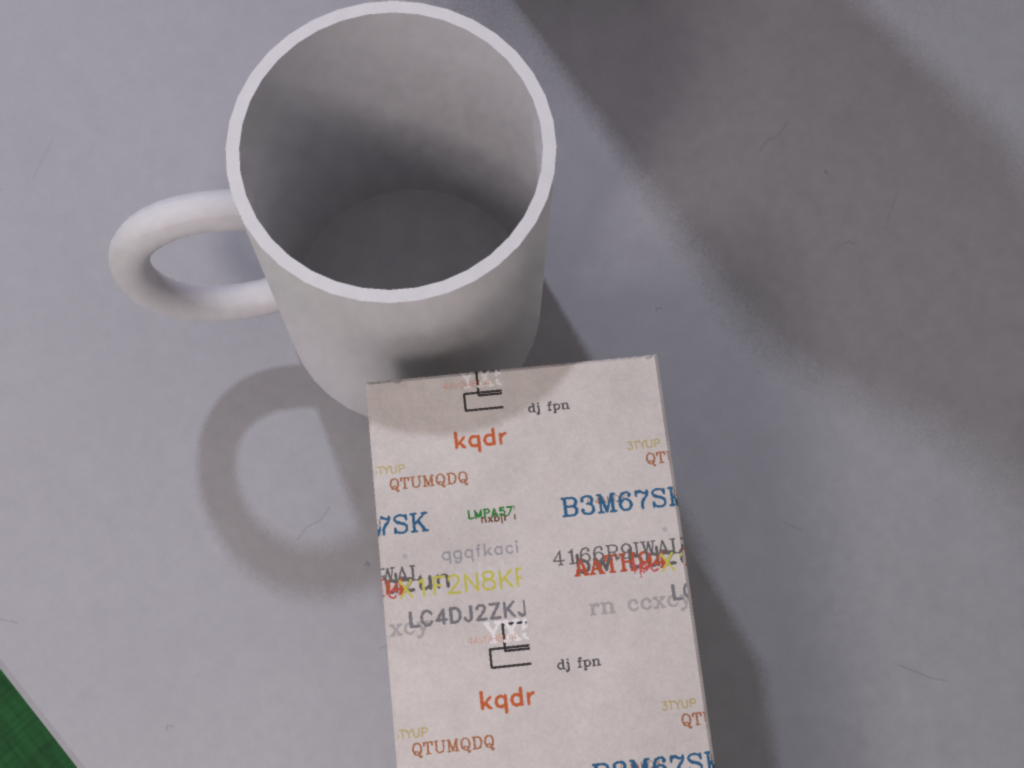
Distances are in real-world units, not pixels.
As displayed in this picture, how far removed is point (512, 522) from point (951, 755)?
5.92 inches

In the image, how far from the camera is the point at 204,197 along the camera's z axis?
0.34 metres

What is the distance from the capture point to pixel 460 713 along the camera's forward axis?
31.8 centimetres

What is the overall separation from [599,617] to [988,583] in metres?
0.14

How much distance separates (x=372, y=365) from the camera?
364mm

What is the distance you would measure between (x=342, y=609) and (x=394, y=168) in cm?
12.5

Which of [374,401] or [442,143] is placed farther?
[442,143]

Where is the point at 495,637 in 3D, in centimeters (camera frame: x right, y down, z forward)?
(-0.4, 5.6, 32.3)

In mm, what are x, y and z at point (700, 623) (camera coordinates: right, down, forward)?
(52, 66, 402)

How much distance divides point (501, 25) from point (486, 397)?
16.2cm

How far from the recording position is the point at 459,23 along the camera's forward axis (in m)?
0.34

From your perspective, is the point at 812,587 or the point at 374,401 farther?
the point at 812,587

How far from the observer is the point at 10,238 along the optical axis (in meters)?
0.43

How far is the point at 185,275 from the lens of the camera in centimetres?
42.8

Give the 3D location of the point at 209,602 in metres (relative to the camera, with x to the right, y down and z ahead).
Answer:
(-0.083, 0.060, 0.402)

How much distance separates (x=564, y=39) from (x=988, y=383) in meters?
0.16

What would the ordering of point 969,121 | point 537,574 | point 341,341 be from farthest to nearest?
point 969,121 > point 341,341 > point 537,574

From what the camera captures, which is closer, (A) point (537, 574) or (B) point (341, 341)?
(A) point (537, 574)

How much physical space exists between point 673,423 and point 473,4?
147mm

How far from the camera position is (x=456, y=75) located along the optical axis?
360mm

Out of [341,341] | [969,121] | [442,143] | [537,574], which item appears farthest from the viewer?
[969,121]

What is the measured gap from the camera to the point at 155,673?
0.40 metres

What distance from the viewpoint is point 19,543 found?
40.5 centimetres
